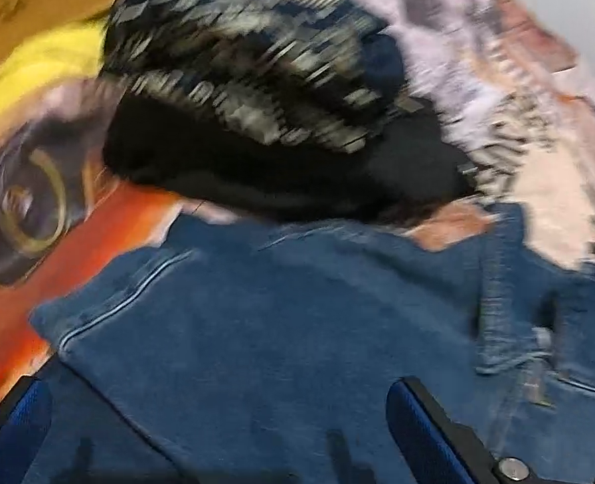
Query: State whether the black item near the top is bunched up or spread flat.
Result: The black item is bunched up.
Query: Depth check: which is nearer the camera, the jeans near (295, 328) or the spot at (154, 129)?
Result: jeans near (295, 328)
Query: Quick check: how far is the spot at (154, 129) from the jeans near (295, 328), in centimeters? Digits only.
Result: 17.4
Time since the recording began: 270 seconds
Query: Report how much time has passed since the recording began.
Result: 270 seconds
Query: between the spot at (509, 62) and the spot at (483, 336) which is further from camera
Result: spot at (509, 62)
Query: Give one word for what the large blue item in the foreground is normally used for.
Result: Wearing
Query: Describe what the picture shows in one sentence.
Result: A blue denim garment lies in front of a dark patterned and black bundle of cloth on colourful fabrics, with gripper fingers at the lower edge.
